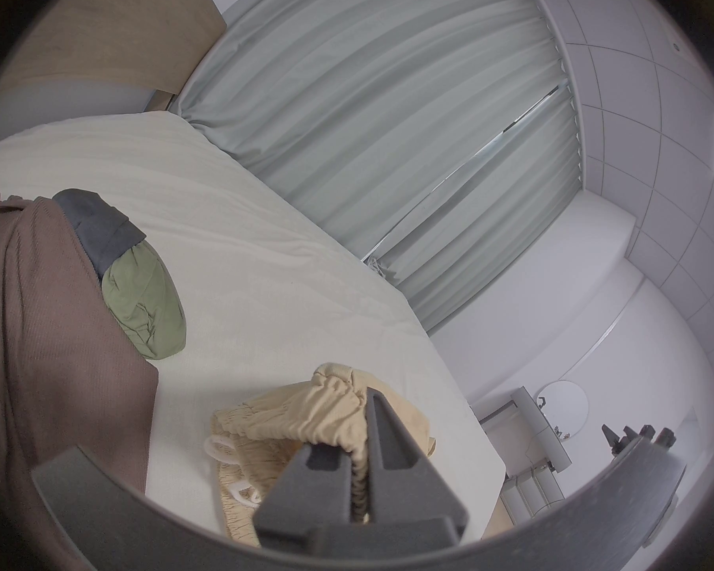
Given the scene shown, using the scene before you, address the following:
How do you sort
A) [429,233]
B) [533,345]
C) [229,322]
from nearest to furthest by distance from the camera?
[229,322] → [429,233] → [533,345]

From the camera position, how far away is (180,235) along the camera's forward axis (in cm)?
29.2

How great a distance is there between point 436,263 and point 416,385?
4.062ft

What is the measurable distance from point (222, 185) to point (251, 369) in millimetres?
592

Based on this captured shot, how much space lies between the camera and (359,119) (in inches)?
33.68

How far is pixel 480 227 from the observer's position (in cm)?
149.7

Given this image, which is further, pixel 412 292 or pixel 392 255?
pixel 412 292

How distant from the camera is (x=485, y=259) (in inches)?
67.32

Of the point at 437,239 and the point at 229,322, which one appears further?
the point at 437,239

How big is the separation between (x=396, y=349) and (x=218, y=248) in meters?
0.656

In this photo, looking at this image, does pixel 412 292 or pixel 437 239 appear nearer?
pixel 437 239

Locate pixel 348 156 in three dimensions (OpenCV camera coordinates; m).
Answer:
(-0.043, -0.684, 0.972)

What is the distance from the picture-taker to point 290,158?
911 millimetres

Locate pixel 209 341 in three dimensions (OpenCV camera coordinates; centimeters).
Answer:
(-19.8, 7.5, 23.3)

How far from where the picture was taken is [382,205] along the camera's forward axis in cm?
120.9

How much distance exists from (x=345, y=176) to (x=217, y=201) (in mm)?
754

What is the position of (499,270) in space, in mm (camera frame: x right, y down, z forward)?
(1498, -160, 1883)

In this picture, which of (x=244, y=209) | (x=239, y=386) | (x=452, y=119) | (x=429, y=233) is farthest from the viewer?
(x=429, y=233)

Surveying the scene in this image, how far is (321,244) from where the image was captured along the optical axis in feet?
3.083

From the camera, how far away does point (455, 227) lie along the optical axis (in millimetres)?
1404

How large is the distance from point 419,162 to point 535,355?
2.088 m

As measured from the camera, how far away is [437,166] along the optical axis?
43.80 inches

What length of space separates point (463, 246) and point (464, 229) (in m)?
0.188
